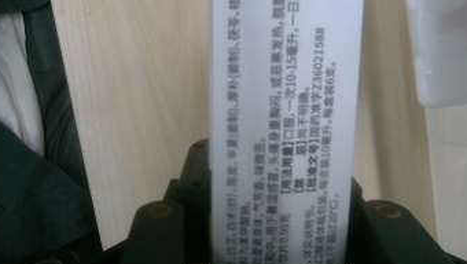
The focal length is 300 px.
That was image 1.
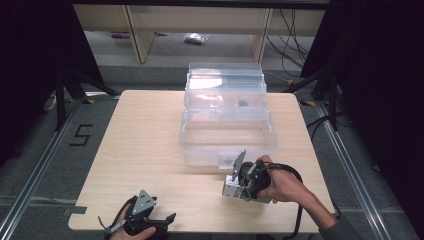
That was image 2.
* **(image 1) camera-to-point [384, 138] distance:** 19.5 cm
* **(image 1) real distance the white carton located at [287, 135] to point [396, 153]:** 16.5 cm
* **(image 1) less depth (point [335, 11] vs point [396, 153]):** point [335, 11]
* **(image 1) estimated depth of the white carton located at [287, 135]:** 6.3 cm
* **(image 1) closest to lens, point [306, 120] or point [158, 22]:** point [306, 120]
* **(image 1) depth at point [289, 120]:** 6.2 cm
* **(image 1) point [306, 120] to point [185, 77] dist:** 13.2 cm
